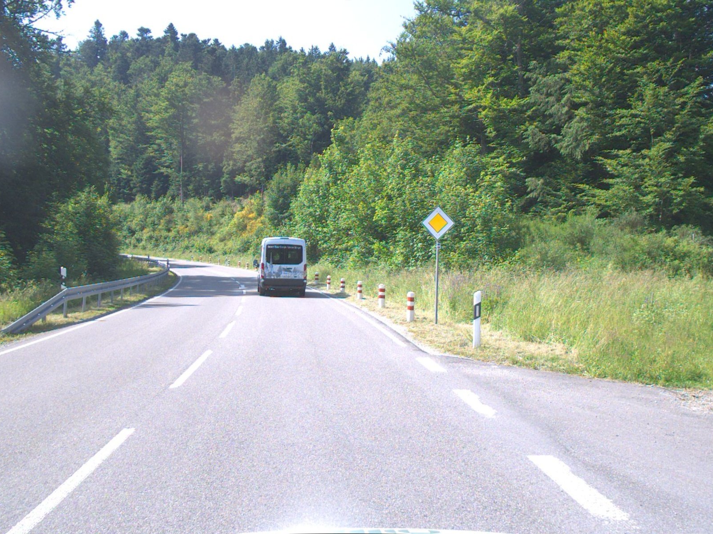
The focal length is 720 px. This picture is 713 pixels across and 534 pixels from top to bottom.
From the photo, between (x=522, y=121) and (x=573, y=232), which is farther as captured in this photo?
(x=522, y=121)

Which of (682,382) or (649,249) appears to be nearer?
(682,382)

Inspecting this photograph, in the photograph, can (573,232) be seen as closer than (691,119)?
Yes

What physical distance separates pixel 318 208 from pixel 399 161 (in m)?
15.6

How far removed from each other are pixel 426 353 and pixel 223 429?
19.0 ft

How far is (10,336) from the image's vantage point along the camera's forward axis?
14427 mm

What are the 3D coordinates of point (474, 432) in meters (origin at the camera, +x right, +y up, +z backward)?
(1.07, -1.43, -6.55)

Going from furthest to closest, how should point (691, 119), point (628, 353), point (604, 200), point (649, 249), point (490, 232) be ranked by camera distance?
1. point (604, 200)
2. point (691, 119)
3. point (490, 232)
4. point (649, 249)
5. point (628, 353)

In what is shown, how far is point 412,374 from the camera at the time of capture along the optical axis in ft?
32.2

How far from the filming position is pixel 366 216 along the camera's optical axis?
4367 centimetres

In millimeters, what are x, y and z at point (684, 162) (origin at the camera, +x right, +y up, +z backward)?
(14998, 4576, -33118)

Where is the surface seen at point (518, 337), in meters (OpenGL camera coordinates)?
(3.20, -1.33, -14.25)

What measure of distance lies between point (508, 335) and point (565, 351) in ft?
6.27

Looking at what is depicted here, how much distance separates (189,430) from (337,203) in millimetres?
46984

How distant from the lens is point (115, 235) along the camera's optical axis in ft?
189

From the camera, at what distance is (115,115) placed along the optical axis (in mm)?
56972

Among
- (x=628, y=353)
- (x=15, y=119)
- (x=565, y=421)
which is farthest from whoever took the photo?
(x=15, y=119)

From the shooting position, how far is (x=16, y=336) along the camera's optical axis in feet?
48.2

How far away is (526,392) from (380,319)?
10340 mm

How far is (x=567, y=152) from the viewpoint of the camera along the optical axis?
38549 millimetres

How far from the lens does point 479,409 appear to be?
7500 mm

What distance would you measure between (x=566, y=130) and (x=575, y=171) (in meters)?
2.19

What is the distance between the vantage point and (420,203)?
3483cm
